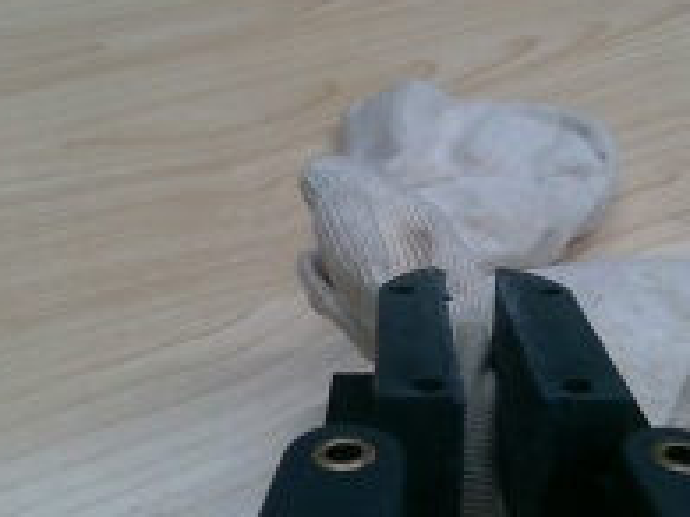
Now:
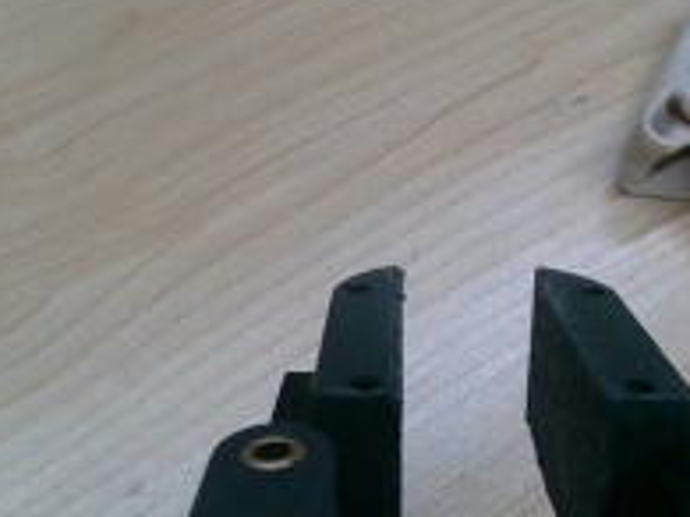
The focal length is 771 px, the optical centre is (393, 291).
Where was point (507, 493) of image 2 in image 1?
out of view
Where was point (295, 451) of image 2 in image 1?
on the gripper
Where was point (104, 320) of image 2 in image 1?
[298, 334]
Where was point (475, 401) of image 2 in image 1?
hidden
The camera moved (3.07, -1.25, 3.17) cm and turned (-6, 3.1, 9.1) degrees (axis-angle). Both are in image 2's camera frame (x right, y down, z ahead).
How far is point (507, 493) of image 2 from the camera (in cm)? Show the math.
Same point in image 1: out of view, so can't triangulate
Estimated depth ≈ 15.8 cm
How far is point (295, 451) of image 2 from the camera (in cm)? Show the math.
Same point in image 1: it moves with the camera, so can't triangulate
Estimated depth ≈ 7.2 cm
